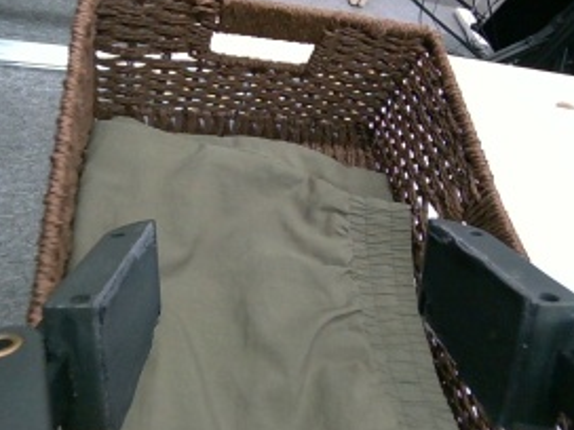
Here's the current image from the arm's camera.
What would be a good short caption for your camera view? Gripper reaching over folded fabric in a wicker basket.
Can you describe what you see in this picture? A brown woven basket holds an olive-colored piece of fabric with a gathered band, and my dark gripper fingers are visible on both sides.
What is the direct line distance between the surface at (543, 416) and the garment located at (252, 283)? 248mm.
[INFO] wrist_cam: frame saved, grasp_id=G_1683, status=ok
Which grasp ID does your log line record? The log line records grasp ID G_1683.
